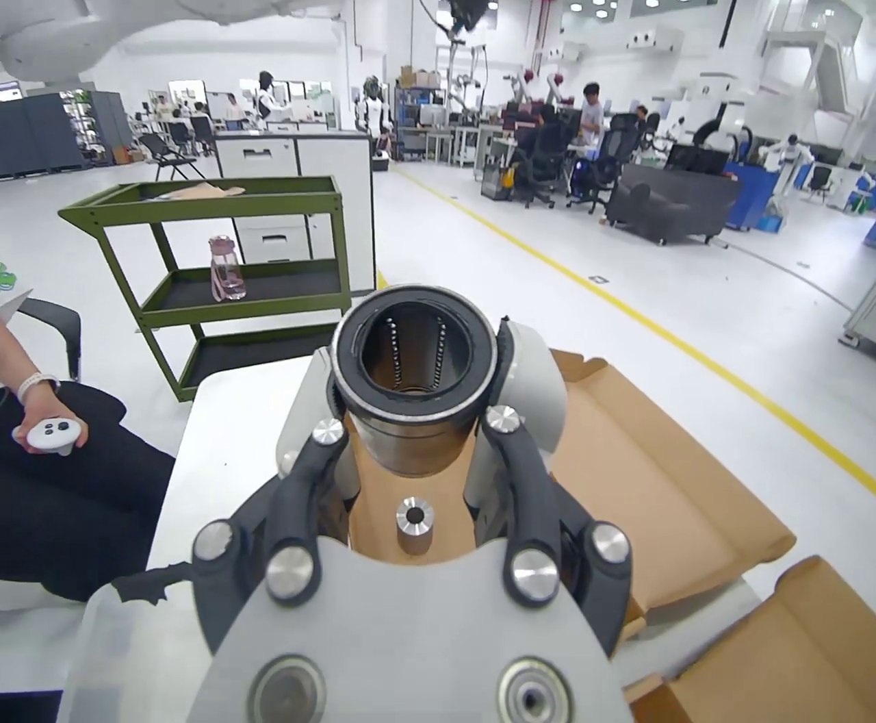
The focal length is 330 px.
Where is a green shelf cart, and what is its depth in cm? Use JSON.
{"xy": [287, 287], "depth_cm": 117.3}
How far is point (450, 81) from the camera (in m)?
4.848
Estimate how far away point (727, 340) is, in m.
1.559
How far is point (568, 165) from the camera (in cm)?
371.7
